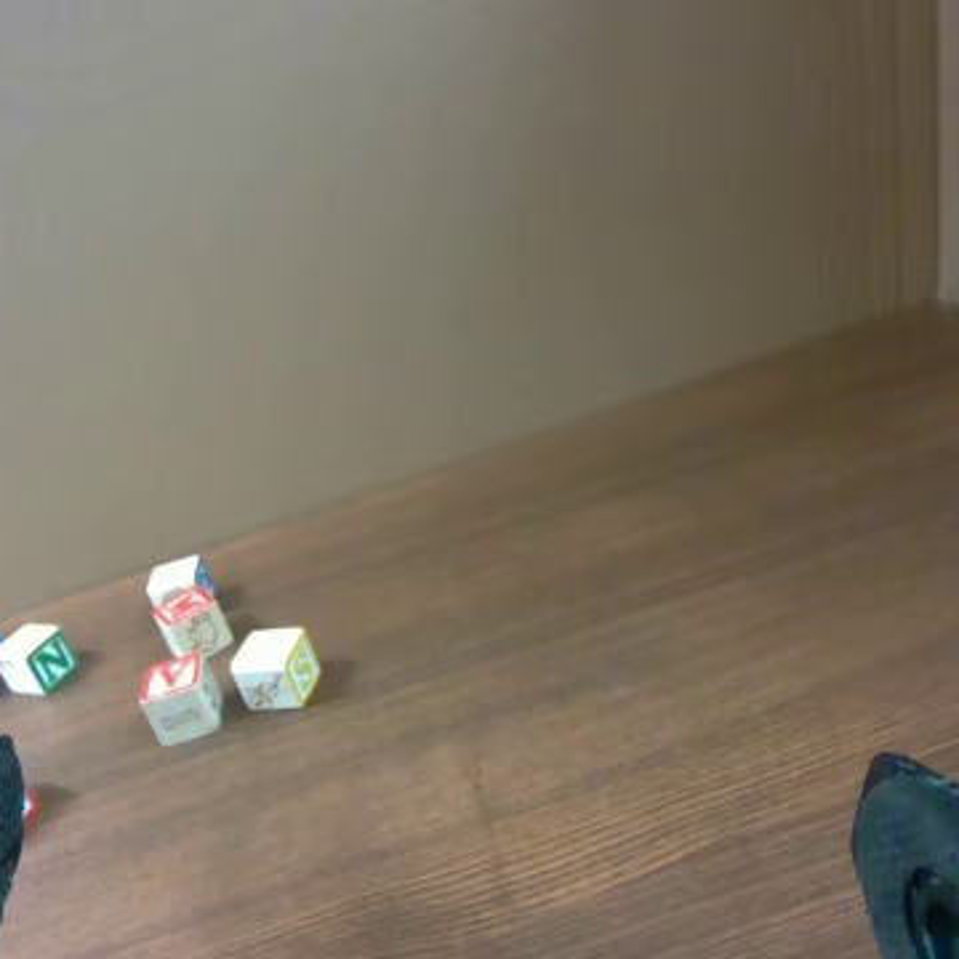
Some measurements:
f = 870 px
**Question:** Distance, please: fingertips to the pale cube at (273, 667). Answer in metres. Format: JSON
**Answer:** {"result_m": 0.343}

